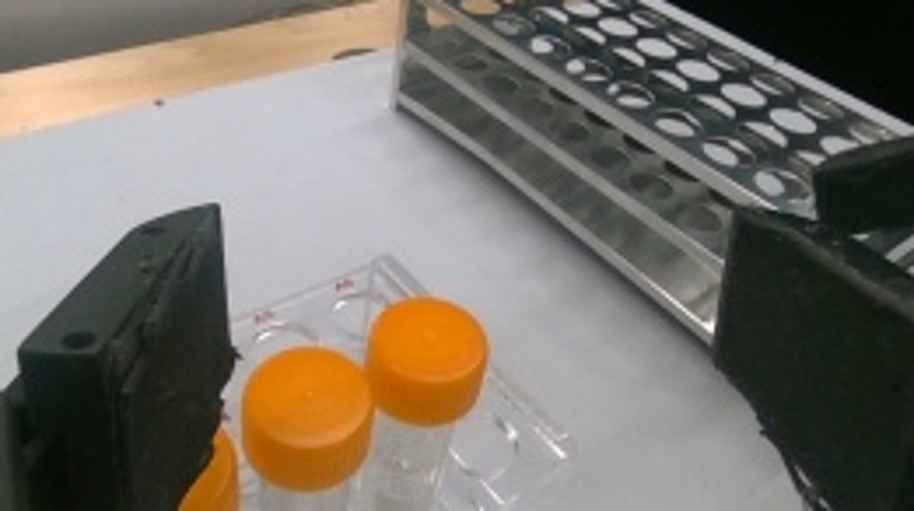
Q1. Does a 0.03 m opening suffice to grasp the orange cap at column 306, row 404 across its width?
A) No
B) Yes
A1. B

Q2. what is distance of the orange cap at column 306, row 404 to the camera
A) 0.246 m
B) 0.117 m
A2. B

